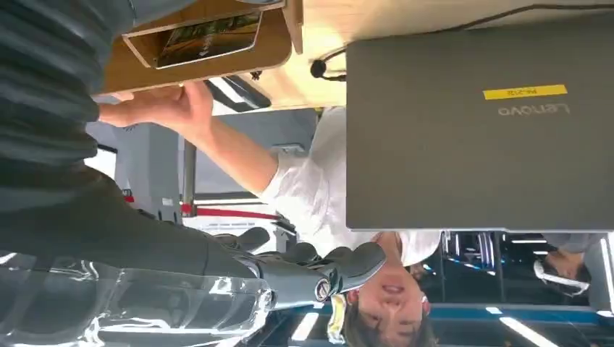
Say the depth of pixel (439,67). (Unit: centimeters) 36.9 centimeters
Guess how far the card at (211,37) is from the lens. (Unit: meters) 0.173 meters
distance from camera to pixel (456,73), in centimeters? 36.0 centimeters
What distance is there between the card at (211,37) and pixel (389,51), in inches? 11.3 inches
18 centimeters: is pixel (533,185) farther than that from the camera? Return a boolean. true
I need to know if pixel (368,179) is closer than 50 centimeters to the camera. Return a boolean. true
